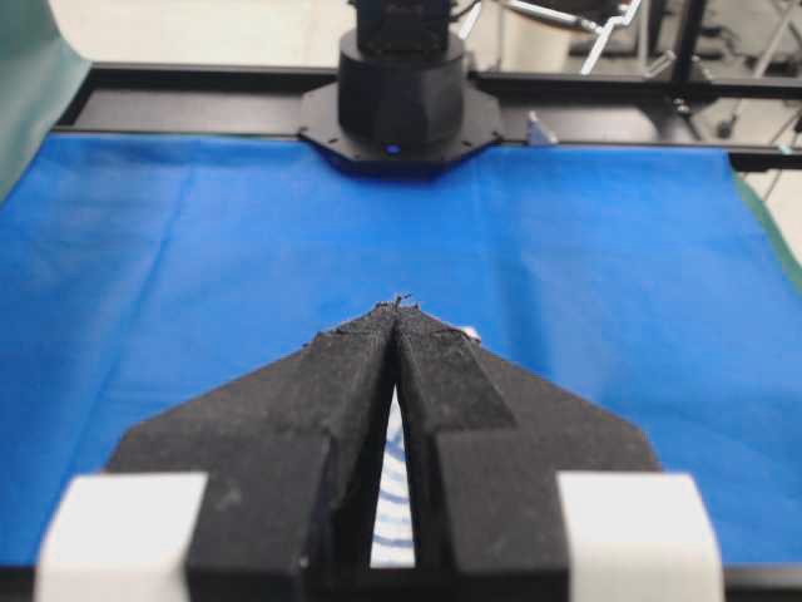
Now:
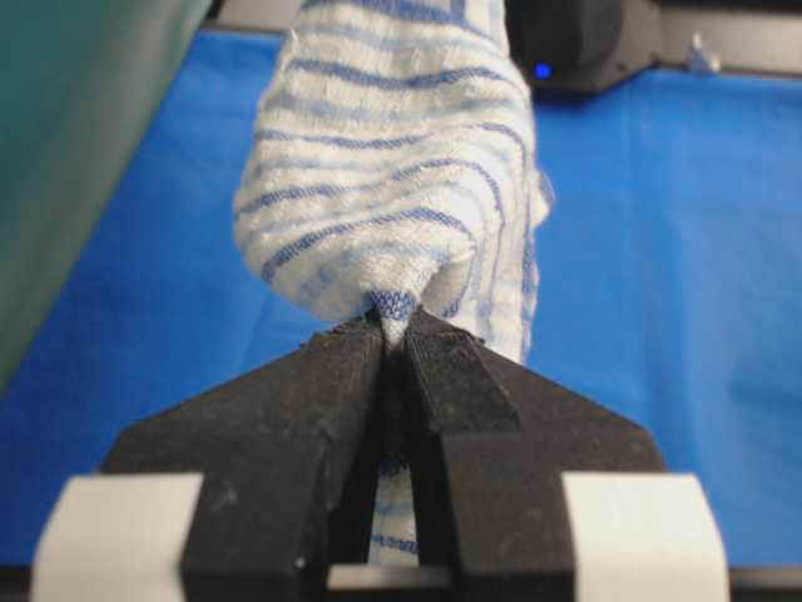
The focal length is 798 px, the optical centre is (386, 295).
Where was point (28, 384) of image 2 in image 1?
out of view
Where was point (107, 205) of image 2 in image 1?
out of view
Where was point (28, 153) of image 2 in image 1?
out of view
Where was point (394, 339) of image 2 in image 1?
moved
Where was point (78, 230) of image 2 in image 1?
out of view
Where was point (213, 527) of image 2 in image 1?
on the gripper
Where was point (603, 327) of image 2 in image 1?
hidden
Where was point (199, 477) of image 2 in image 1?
on the gripper
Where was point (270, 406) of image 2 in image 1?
on the gripper
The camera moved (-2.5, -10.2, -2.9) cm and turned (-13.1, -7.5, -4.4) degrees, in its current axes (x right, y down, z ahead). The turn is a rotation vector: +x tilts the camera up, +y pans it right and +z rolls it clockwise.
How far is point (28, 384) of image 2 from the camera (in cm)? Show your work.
Match in image 1: out of view, so can't triangulate
Depth by eye ≈ 54.7 cm
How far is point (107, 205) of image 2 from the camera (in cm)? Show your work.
Match in image 1: out of view, so can't triangulate
Depth by eye ≈ 66.4 cm
